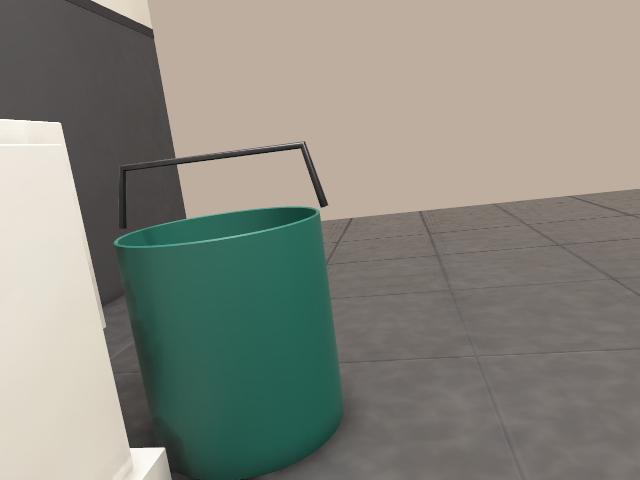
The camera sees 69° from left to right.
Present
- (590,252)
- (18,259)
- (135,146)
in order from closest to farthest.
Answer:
1. (18,259)
2. (590,252)
3. (135,146)

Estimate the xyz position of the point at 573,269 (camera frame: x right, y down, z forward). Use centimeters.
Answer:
(70.6, 8.2, 129.5)

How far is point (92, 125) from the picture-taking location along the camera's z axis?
5.121ft

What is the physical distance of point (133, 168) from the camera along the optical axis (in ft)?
2.28

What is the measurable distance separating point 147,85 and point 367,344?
5.029 feet

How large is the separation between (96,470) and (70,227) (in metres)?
0.26

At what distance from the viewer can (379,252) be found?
179.5 centimetres

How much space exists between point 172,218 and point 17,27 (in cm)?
92.9

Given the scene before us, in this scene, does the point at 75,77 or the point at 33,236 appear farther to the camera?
the point at 75,77

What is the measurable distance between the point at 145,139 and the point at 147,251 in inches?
57.95

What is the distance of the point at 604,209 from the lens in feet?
6.78

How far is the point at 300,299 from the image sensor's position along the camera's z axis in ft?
2.02

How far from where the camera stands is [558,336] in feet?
2.96

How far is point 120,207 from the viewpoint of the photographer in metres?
0.71

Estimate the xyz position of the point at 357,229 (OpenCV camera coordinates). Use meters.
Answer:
(0.190, -0.053, 2.357)

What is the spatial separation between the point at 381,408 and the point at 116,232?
1250 mm

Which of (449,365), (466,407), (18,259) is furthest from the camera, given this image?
(449,365)

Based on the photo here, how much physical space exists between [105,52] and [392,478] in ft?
5.57

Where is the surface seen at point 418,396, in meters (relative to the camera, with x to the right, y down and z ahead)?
(0.160, 0.254, 0.755)

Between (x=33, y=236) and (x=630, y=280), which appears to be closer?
(x=33, y=236)

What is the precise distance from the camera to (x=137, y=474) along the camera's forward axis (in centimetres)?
55.4

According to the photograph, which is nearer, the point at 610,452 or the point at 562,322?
the point at 610,452

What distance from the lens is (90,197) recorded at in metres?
1.52
